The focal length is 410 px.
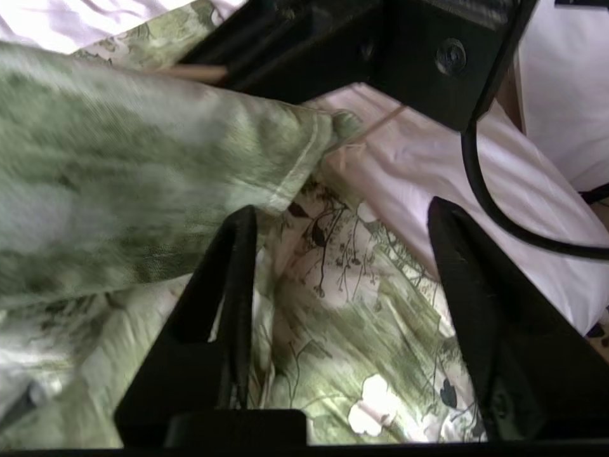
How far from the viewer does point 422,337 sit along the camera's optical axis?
1.148 ft

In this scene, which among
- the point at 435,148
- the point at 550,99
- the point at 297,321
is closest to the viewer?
the point at 297,321

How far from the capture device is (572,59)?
844mm

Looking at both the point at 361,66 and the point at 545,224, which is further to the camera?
the point at 545,224

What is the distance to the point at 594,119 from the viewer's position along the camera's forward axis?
861 millimetres

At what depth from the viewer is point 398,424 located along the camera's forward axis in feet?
1.059

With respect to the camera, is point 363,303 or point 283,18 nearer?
point 283,18

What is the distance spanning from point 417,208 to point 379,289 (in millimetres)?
94

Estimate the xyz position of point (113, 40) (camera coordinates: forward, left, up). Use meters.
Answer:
(0.347, 0.160, 0.157)

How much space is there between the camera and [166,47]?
1.179 ft

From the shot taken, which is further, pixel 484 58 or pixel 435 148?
pixel 435 148

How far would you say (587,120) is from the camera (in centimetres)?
87.0

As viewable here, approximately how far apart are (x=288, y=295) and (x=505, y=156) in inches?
11.74

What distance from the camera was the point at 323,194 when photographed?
1.207ft

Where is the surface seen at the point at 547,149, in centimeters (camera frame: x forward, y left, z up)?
(94.5, -55.9, 18.2)

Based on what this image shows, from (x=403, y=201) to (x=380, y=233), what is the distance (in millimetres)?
49

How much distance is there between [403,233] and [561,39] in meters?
0.755

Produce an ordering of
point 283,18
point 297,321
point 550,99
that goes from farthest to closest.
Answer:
point 550,99
point 297,321
point 283,18

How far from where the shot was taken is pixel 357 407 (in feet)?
1.038

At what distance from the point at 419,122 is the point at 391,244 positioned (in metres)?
0.147

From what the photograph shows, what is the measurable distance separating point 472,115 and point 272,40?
6.7 cm

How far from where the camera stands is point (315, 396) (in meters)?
0.308

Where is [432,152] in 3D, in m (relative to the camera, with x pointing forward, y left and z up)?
(0.425, -0.132, 0.078)
